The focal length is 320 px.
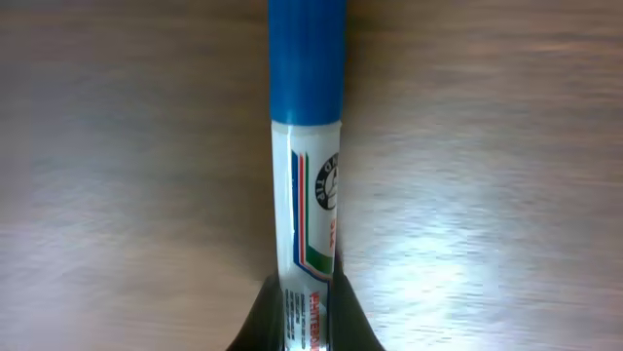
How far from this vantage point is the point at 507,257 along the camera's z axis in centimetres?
9.4

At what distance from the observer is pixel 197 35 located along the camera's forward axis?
2.88 inches

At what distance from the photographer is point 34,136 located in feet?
0.281

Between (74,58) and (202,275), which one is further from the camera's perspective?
(202,275)

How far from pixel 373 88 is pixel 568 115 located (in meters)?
0.048

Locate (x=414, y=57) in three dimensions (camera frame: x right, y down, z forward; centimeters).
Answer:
(2.4, -2.7, 7.3)

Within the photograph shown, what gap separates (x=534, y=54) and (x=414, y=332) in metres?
0.092

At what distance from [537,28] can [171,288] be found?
12.5 centimetres

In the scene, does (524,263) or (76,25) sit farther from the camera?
(524,263)

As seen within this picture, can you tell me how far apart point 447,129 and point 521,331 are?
0.080 metres

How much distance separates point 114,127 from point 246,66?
4.0 centimetres

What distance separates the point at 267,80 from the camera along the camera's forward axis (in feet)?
0.251

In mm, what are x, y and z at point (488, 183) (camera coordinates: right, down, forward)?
(48, 3, 85)

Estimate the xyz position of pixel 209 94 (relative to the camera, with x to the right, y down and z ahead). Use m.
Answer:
(-0.025, -0.020, 0.079)

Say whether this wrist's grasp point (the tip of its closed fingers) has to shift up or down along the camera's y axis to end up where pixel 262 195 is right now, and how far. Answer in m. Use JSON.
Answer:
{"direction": "up", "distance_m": 0.029}

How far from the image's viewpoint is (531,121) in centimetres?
7.7

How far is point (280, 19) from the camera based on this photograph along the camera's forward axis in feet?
0.201

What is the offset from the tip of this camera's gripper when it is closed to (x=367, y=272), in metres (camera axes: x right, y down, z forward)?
(0.019, -0.004, 0.004)

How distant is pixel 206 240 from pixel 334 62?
65 mm

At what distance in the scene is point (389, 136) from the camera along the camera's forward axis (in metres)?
0.081

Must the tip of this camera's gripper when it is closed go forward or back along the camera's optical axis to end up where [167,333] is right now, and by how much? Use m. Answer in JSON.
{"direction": "forward", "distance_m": 0.021}

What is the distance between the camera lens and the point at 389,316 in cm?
10.6

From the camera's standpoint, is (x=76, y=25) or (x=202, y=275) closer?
(x=76, y=25)

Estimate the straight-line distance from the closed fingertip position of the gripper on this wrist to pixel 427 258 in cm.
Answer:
3.8

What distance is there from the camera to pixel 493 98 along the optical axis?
0.248ft
